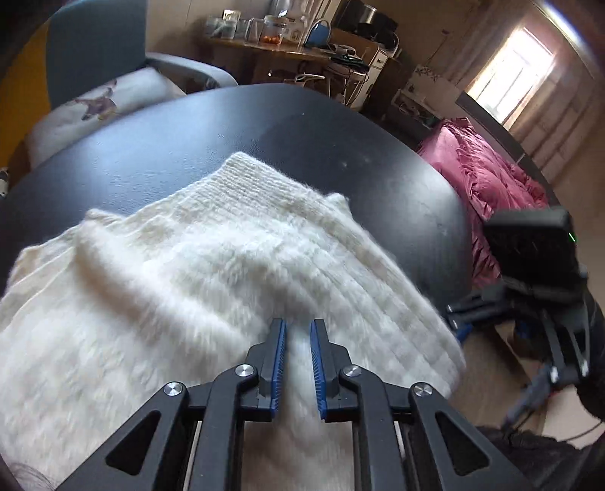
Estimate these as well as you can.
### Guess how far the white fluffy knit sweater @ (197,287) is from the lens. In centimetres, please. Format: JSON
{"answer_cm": 12.8}

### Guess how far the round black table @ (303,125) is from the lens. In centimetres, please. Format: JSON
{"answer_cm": 33.4}

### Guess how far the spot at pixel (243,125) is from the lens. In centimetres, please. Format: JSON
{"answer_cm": 28.7}

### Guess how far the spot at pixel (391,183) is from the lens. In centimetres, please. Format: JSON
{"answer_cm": 32.2}

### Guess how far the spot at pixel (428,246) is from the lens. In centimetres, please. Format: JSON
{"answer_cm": 27.5}

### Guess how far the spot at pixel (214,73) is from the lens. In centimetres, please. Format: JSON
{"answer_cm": 40.8}

